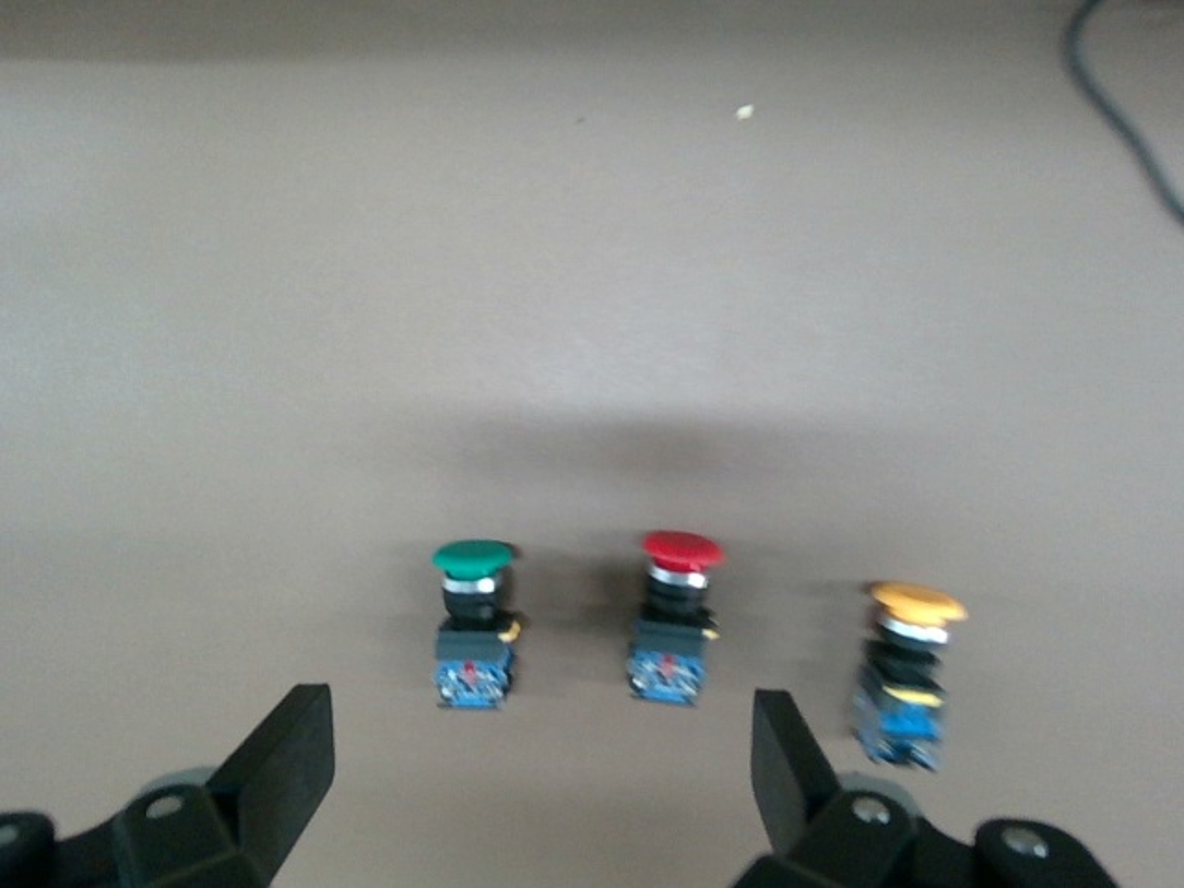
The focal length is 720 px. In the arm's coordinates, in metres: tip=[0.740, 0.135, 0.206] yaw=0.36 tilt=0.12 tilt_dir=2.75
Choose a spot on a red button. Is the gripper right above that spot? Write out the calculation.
Red button: at (679, 554)
Where the gripper would land: (607, 550)
Error right in the picture: about 0.036 m
Error up in the picture: about 0.004 m
Picture right, in the arm's axes = (cos(yaw), sin(yaw)) = (cos(0.36), sin(0.36)) = (0.936, 0.352)
Picture up, in the arm's axes = (-sin(yaw), cos(yaw)) = (-0.352, 0.936)
Move = error right * picture right + error up * picture up = 0.036 * (0.936, 0.352) + 0.004 * (-0.352, 0.936) = (0.032, 0.016) m
New position = tip + move = (0.740, 0.135) + (0.032, 0.016) = (0.772, 0.151) m
Distance to move = sqrt(0.032^2 + 0.016^2) = 0.036 m
Lined up (within 0.02 m)? 0.036 >= 0.02, so no
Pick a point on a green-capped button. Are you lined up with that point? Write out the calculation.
Green-capped button: at (467, 559)
Where the gripper would land: (607, 550)
Error right in the picture: about -0.065 m
Error up in the picture: about 0.001 m
Picture right, in the arm's axes = (cos(yaw), sin(yaw)) = (cos(0.36), sin(0.36)) = (0.936, 0.352)
Picture up, in the arm's axes = (-sin(yaw), cos(yaw)) = (-0.352, 0.936)
Move = error right * picture right + error up * picture up = -0.065 * (0.936, 0.352) + 0.001 * (-0.352, 0.936) = (-0.061, -0.022) m
New position = tip + move = (0.740, 0.135) + (-0.061, -0.022) = (0.679, 0.113) m
Distance to move = sqrt((-0.061)^2 + (-0.022)^2) = 0.065 m
Lined up (within 0.02 m)? 0.065 >= 0.02, so no
